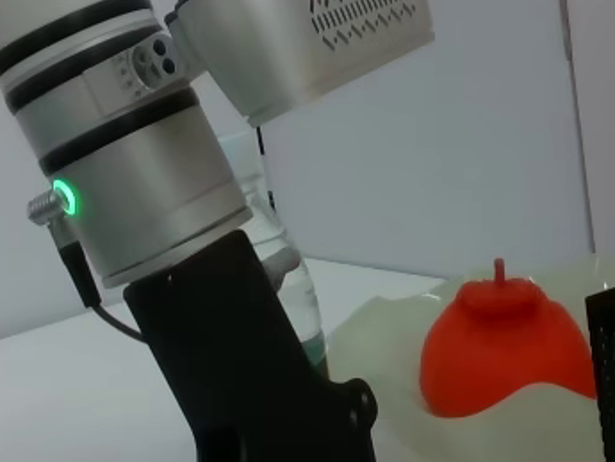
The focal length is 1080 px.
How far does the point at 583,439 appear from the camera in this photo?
0.448m

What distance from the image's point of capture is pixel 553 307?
0.541 m

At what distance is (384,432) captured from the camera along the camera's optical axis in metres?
0.562

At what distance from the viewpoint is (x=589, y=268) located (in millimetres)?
616

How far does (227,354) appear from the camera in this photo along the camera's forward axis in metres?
0.344

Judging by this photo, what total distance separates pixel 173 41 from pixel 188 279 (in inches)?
2.98

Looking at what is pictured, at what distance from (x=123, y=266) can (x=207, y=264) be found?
0.028 m

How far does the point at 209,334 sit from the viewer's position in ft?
1.128

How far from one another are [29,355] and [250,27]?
1.908 feet

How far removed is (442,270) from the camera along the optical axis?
86.0cm

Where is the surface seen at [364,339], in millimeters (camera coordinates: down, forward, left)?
(58, 571, -30)

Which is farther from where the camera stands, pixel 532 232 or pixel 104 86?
pixel 532 232

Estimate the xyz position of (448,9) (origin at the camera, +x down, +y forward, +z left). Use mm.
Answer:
(-157, 773, -100)

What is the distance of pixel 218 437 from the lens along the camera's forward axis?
0.351 metres

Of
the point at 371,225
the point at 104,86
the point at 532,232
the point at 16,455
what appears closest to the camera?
the point at 104,86

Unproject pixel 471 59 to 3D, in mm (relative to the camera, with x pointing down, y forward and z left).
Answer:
(-121, 767, -116)

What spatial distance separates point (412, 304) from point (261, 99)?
0.297 meters

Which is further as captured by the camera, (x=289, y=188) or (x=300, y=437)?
(x=289, y=188)

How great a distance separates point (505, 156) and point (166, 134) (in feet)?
1.512

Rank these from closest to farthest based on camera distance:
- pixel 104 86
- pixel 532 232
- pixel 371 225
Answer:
pixel 104 86
pixel 532 232
pixel 371 225

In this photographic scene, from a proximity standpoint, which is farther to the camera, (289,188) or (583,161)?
(289,188)

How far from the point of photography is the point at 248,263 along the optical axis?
1.148 ft

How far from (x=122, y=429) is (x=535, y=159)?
0.330 m
